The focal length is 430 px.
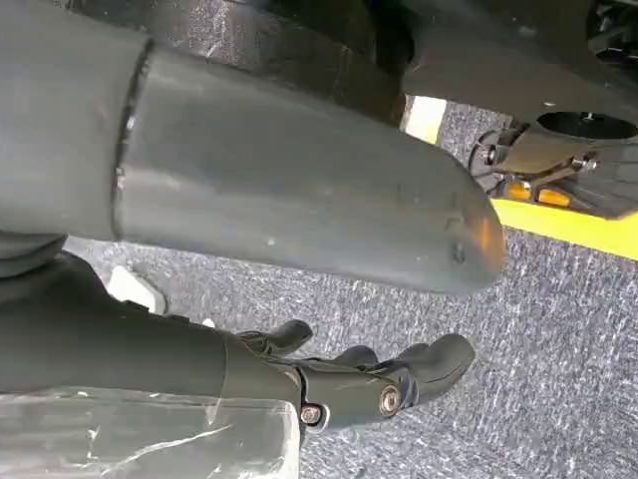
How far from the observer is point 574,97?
0.553 feet

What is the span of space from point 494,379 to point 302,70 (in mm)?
570

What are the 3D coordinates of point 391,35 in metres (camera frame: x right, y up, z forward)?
(0.024, 0.066, 0.139)

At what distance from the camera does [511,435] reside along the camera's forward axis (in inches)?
21.65

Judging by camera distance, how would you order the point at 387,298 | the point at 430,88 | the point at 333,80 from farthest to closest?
the point at 387,298, the point at 430,88, the point at 333,80

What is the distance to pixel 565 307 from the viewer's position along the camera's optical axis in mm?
516

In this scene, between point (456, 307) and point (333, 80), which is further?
point (456, 307)

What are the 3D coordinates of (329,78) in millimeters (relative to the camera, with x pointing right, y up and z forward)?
(3, 44, 117)

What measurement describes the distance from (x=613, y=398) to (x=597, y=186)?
253 millimetres

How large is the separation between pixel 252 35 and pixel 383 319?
631 mm

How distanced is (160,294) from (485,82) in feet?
3.508

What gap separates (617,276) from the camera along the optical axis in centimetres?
48.0

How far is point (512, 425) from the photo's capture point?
550 mm

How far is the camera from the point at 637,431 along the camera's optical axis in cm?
45.6

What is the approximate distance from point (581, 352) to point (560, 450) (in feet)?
0.415

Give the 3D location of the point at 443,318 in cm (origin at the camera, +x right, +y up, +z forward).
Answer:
(18.6, -11.8, 62.9)

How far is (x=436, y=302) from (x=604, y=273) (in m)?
0.231

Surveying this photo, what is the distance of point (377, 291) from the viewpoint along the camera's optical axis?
0.713 metres

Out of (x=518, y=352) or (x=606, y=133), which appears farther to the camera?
(x=518, y=352)

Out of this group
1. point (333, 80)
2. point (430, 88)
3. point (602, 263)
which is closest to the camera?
point (333, 80)

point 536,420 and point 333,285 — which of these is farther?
point 333,285

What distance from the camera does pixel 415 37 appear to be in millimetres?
143

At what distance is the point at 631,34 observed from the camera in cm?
16.9
